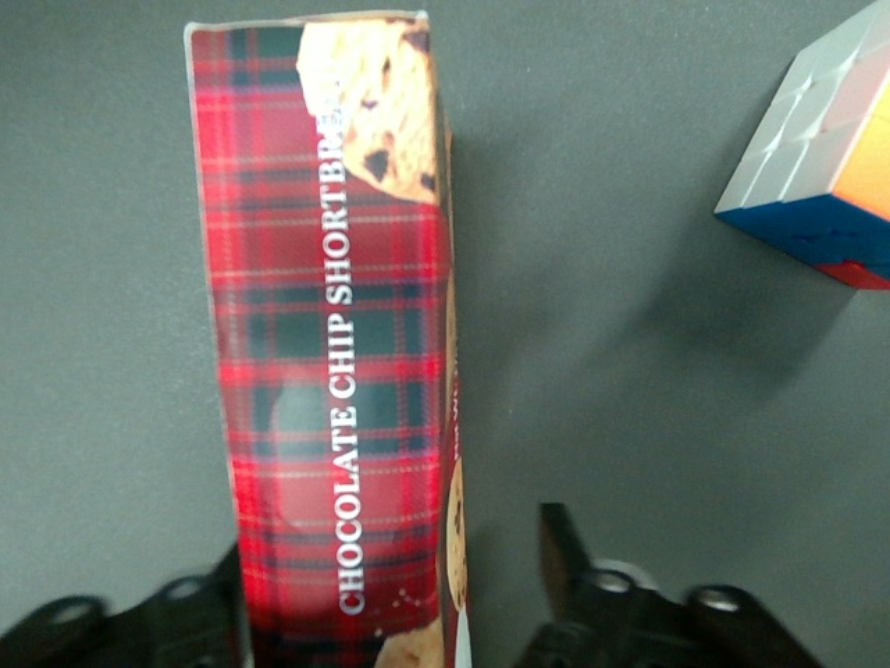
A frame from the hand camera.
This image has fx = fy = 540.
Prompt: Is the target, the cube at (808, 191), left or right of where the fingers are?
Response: right

